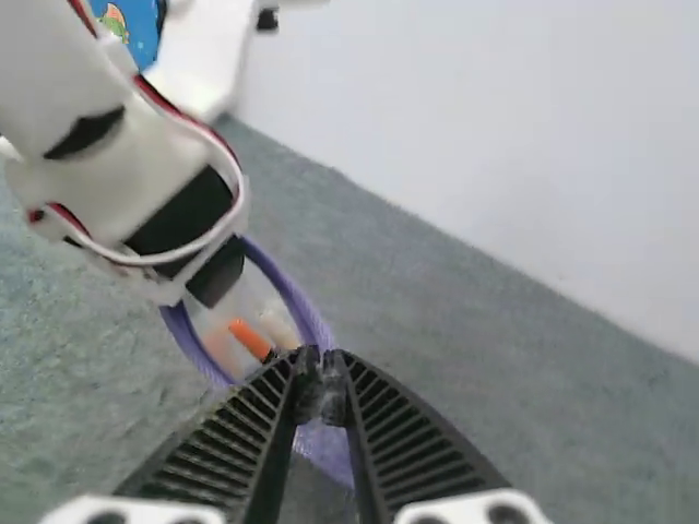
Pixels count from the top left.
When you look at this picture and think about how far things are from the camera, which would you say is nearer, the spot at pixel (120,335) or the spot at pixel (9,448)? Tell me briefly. Looks like the spot at pixel (9,448).
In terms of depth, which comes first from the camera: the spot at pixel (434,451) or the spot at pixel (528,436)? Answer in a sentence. The spot at pixel (434,451) is closer.
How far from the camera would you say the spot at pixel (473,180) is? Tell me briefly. Somewhere near 51.4 cm.
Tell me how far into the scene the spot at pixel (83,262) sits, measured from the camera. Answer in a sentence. That's 40.8 cm.
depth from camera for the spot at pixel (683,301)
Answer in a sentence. That's 45.7 cm.
